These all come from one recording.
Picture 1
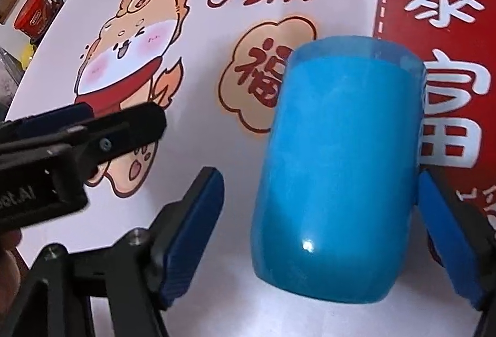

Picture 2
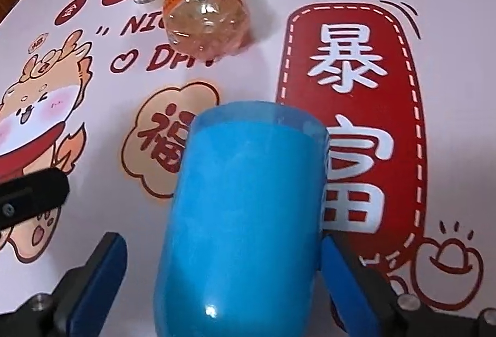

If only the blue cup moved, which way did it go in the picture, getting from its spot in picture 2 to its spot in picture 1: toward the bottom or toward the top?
Toward the top.
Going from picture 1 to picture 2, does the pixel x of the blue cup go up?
No.
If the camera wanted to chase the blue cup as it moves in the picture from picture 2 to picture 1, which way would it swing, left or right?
Right.
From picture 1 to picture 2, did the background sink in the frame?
Yes.
